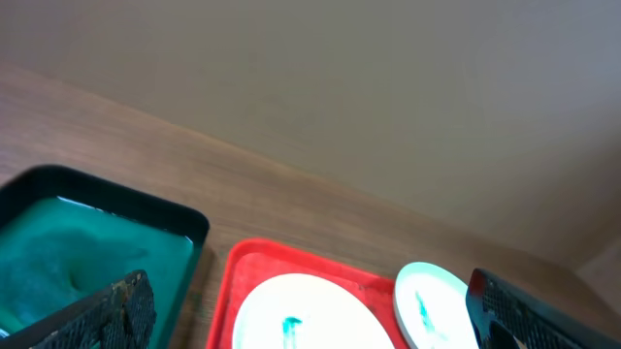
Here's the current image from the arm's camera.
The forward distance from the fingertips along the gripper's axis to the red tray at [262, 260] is 24.0 cm.
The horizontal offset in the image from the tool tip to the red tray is 6.2 cm to the left.
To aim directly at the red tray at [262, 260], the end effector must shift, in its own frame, down.
